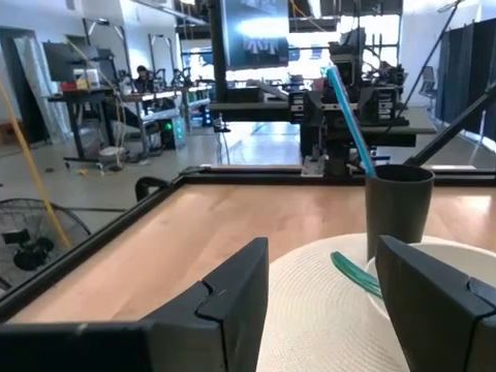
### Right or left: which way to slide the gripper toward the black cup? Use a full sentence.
To reach the black cup, the hand has to go right.

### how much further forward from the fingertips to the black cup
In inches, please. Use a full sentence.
Projected onto the approach axis, the distance from the fingertips to the black cup comes to 9.3 inches.

